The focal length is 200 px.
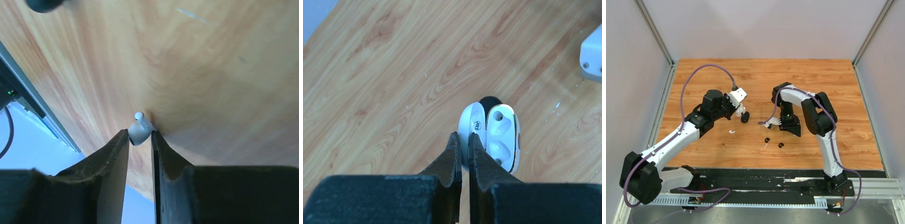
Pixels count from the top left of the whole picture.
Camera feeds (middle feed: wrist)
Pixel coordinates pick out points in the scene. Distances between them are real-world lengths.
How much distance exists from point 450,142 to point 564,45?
265 millimetres

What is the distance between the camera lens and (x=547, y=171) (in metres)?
0.267

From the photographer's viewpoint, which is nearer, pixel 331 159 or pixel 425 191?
pixel 425 191

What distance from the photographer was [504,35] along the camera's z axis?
322mm

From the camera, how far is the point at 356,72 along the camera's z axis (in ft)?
1.358

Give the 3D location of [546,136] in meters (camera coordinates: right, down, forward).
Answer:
(0.133, 0.035, 0.275)

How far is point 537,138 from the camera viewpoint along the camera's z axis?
10.98 inches

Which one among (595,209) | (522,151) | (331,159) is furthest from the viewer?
(331,159)

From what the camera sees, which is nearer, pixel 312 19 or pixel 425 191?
pixel 425 191

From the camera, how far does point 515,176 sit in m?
0.281

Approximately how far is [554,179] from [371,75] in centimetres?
36.2

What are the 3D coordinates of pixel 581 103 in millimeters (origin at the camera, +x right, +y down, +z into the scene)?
(180, -11, 266)

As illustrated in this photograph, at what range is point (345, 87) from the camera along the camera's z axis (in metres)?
0.417

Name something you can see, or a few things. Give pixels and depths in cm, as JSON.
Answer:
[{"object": "open white charging case", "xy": [499, 136], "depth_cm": 14.6}]

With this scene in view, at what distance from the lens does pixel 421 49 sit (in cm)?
37.1

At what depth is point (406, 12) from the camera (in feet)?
1.303

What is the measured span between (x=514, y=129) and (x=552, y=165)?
0.166m
